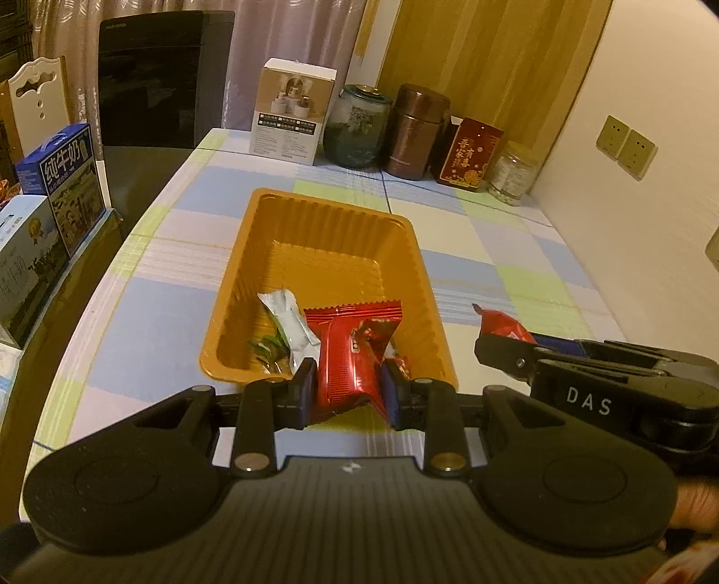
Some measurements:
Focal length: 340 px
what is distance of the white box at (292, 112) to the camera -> roughly 56.2 centimeters
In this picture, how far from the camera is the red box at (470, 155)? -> roughly 67.7 centimeters
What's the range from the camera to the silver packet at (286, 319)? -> roughly 33.2 centimeters
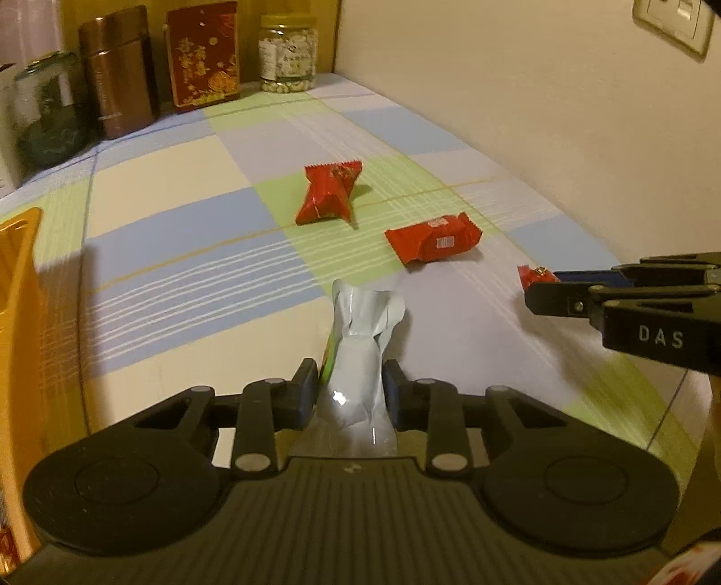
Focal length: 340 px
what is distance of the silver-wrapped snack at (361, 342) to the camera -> roughly 15.3 centimeters
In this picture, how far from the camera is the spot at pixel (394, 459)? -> roughly 6.2 centimeters
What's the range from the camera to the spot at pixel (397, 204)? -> roughly 29.7 centimeters
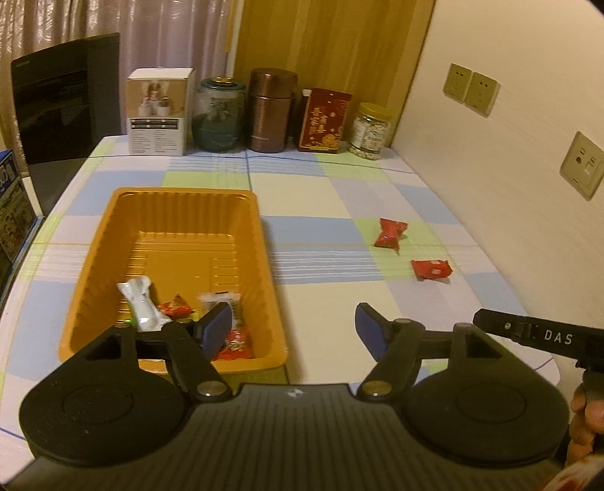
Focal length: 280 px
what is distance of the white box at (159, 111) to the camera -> roughly 50.4 centimeters
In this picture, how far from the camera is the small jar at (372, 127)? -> roughly 68.3 centimeters
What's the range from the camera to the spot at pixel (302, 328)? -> roughly 33.0 centimeters
